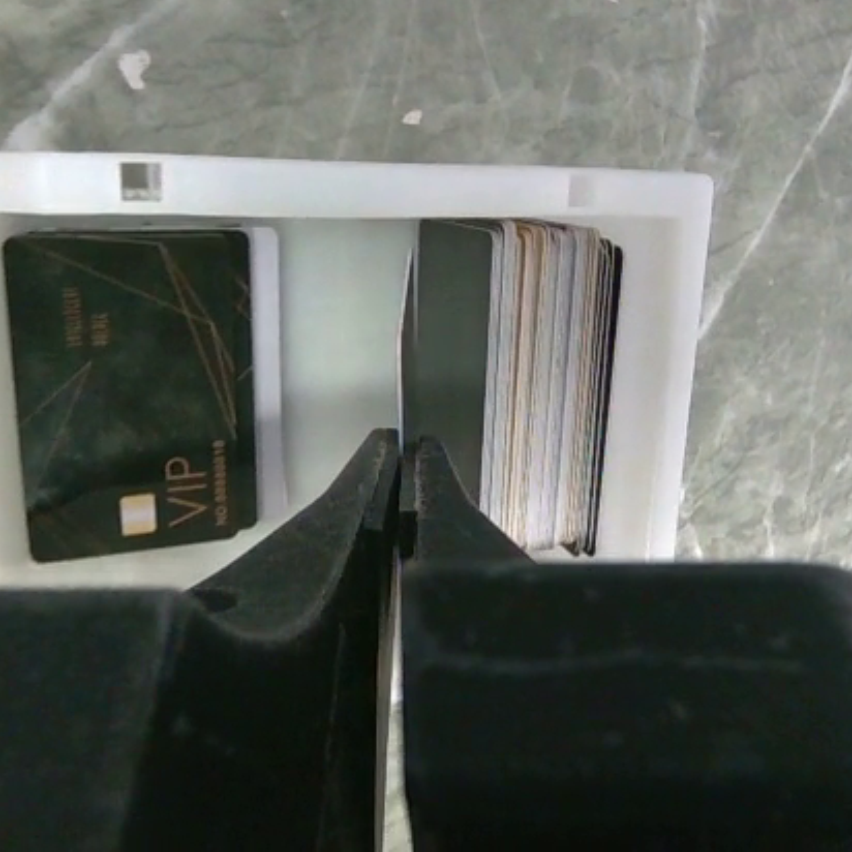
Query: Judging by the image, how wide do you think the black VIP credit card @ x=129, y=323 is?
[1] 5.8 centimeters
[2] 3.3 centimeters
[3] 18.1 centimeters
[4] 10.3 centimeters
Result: 1
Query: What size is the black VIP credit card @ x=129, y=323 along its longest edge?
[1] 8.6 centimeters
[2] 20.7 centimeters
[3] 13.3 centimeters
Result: 1
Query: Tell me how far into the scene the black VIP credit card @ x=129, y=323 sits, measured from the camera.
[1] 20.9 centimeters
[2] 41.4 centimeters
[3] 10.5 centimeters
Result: 1
